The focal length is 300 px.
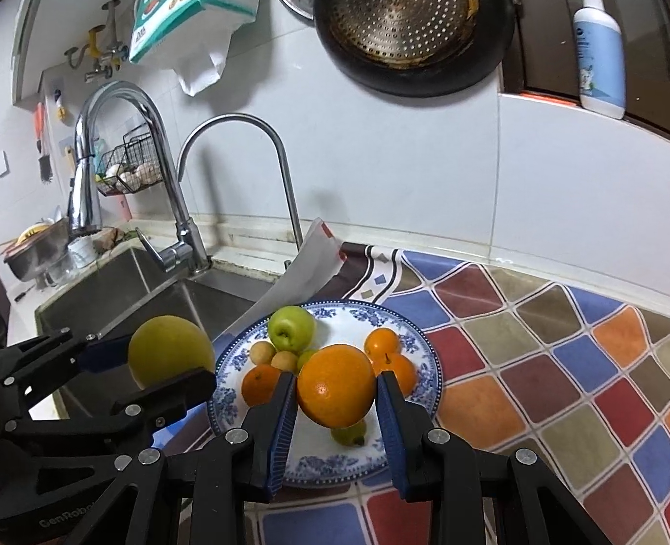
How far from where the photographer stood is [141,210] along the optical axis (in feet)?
2.671

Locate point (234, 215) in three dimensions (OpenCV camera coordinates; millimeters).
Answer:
(-199, -117, 569)

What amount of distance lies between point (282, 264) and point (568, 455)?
467 mm

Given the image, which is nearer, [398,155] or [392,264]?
[398,155]

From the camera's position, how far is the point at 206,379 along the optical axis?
13.0 cm

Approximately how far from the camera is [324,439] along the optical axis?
211 mm

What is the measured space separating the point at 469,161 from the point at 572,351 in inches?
9.61

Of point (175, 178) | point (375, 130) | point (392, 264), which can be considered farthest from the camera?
point (175, 178)

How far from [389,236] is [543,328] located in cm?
23.7

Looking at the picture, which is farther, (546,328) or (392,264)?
(392,264)

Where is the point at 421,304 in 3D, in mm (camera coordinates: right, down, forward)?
(105, 38, 353)

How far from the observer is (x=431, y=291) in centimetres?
37.2

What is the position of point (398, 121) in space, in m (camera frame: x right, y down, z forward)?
(0.075, -0.183, 0.324)

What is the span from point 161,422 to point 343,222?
381mm

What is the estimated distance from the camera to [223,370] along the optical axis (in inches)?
10.98

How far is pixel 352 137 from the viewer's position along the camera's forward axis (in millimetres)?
366

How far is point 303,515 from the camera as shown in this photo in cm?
16.0

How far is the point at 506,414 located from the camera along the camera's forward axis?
20.7 centimetres

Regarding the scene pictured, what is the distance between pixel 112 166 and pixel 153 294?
14.13 inches

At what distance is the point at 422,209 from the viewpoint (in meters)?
0.368

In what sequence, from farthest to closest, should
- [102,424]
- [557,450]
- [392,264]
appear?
[392,264] → [557,450] → [102,424]

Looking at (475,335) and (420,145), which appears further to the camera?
(420,145)
